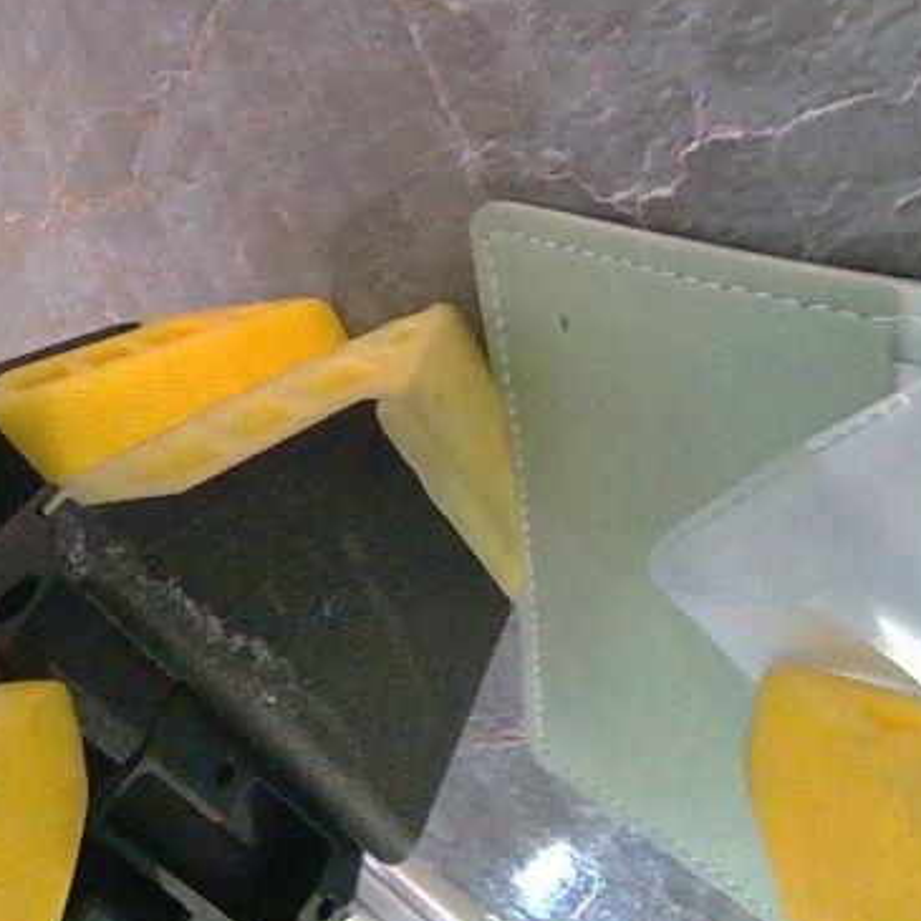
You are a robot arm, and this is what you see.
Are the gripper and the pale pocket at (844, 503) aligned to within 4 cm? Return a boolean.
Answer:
false
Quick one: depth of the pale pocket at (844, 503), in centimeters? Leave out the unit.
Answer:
11.0
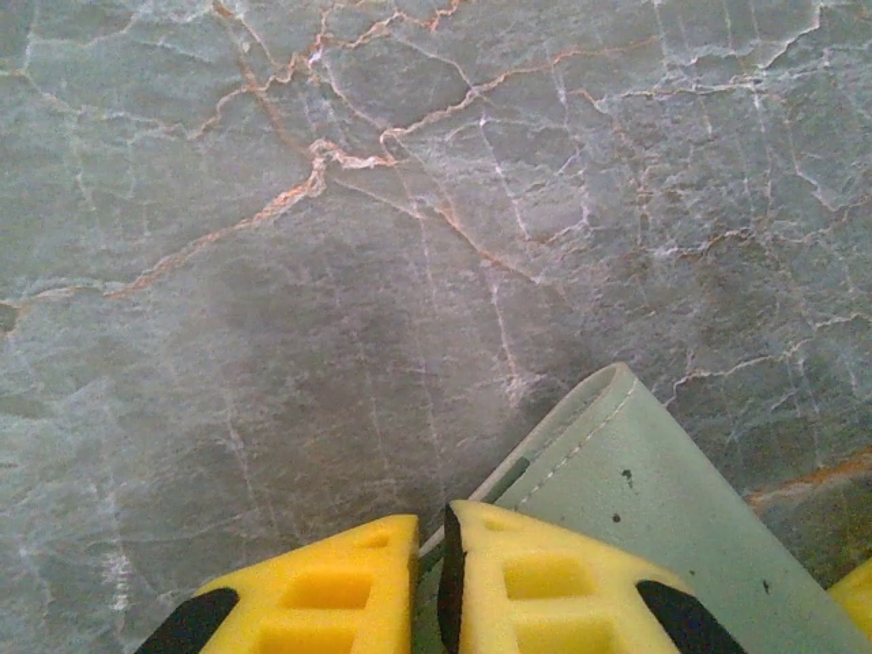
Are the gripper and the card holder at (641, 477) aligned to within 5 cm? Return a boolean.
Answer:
true
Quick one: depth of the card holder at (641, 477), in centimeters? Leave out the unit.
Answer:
8.9
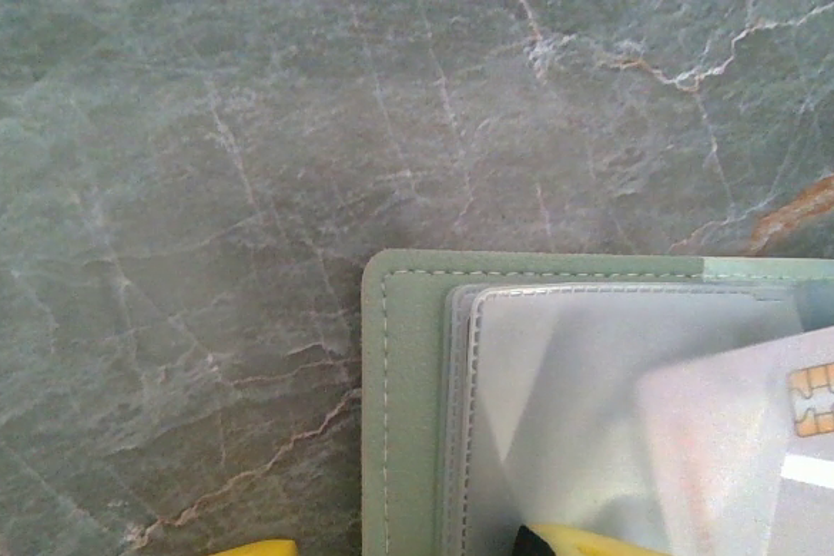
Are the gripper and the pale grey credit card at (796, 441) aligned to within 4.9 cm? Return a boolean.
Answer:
false
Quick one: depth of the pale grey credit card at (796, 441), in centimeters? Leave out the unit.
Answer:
9.4
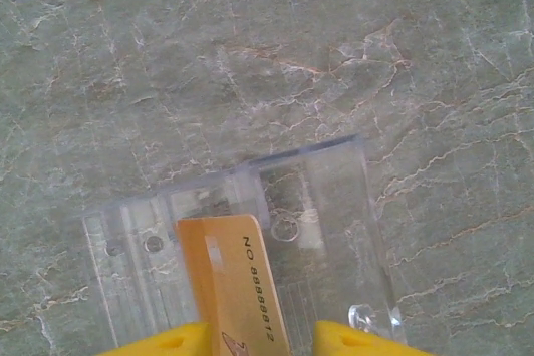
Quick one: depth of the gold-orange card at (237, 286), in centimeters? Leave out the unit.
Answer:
10.1
